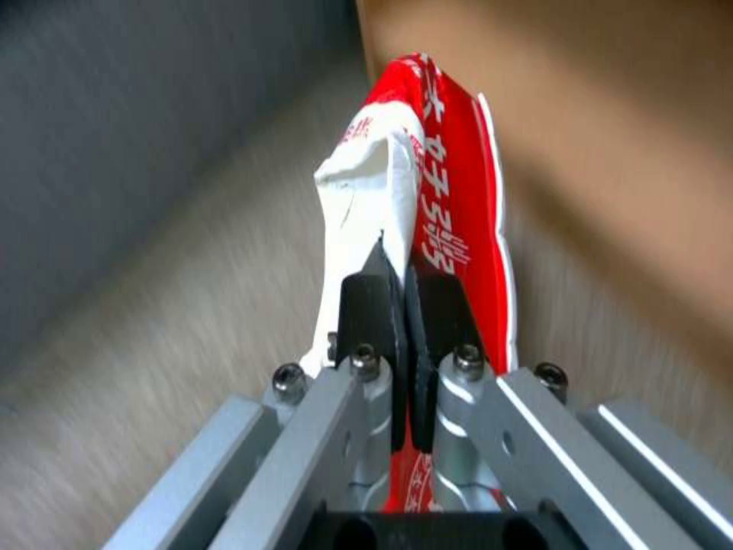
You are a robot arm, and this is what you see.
point column 95, row 468 depth value = 13 in
point column 189, row 309 depth value = 15 in
closer: point column 159, row 428 or point column 689, row 426 = point column 689, row 426
camera-to-point column 352, row 69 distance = 18 in
